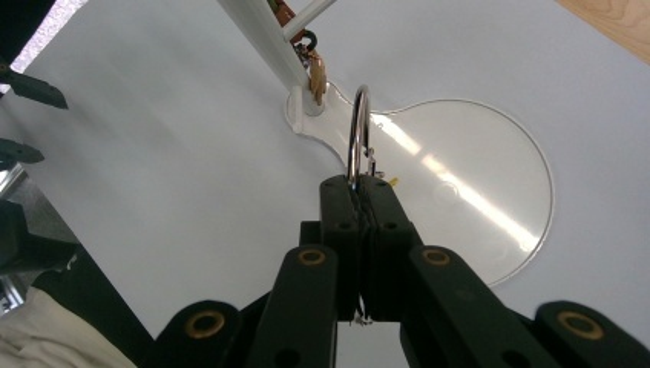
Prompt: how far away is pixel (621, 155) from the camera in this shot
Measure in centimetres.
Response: Roughly 27.4 cm

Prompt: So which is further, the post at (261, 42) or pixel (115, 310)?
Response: Pixel (115, 310)

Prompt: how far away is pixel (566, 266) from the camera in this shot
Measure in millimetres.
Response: Roughly 275 mm

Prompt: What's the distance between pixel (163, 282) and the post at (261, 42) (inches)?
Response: Roughly 10.9 in

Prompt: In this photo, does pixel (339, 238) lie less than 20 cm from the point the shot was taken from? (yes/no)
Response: Yes

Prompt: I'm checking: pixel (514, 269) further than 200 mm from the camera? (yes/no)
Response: Yes

